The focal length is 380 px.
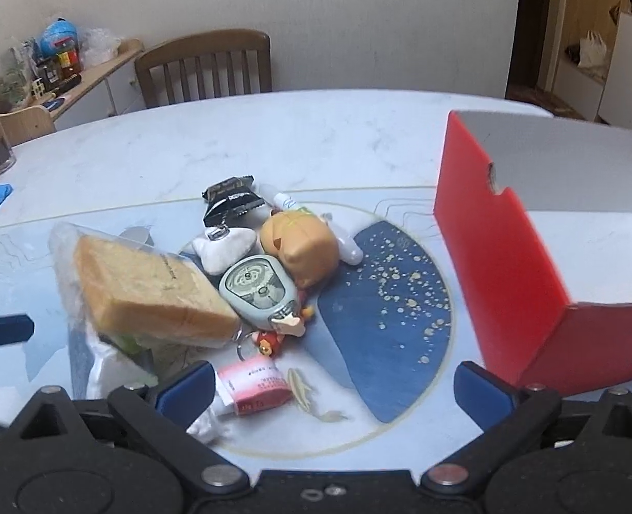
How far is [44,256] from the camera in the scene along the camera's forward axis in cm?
35.6

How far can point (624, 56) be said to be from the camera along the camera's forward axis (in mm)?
1517

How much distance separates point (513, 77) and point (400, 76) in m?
2.06

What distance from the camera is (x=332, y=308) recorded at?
28.3 cm

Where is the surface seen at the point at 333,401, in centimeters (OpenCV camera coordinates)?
(1.0, 9.0, 22.9)

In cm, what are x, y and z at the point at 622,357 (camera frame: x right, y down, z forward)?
(18.4, 5.8, 17.1)

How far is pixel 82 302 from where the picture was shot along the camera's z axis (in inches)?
7.40

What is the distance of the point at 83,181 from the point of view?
46.4 cm

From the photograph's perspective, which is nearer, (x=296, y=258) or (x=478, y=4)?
(x=296, y=258)

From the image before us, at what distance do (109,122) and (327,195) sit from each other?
1.638 feet

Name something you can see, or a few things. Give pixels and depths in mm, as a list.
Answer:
- green case [260, 292]: 260 mm
- bagged bread slice [149, 289]: 210 mm
- pink packet [255, 384]: 212 mm
- black snack packet [232, 196]: 339 mm
- tan plush toy [301, 243]: 268 mm
- wooden chair [206, 67]: 1112 mm

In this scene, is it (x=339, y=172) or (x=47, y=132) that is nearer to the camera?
(x=339, y=172)

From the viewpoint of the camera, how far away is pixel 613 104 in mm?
1750

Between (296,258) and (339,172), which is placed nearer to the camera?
(296,258)

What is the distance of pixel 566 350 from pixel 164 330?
0.725 feet

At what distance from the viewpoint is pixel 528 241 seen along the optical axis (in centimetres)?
17.5

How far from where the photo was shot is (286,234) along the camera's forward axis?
0.916 feet

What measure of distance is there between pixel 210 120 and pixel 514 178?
43.8cm
